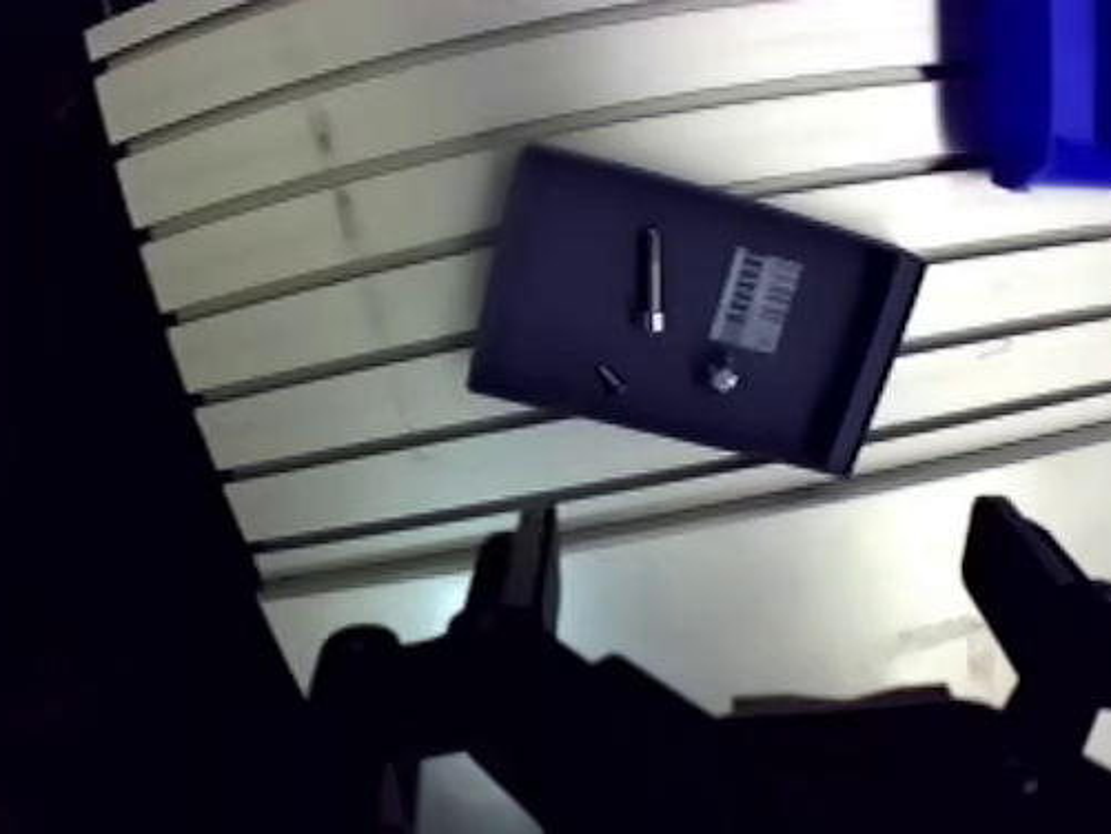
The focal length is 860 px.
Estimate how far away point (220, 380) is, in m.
0.444
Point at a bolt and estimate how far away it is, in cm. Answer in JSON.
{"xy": [653, 282], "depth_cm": 41.9}
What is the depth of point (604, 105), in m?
0.399
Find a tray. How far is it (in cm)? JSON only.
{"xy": [546, 269], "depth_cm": 42.5}
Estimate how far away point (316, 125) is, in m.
0.393
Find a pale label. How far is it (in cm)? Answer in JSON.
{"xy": [761, 296], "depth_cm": 43.3}
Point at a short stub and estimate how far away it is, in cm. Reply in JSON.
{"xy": [610, 378], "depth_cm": 44.1}
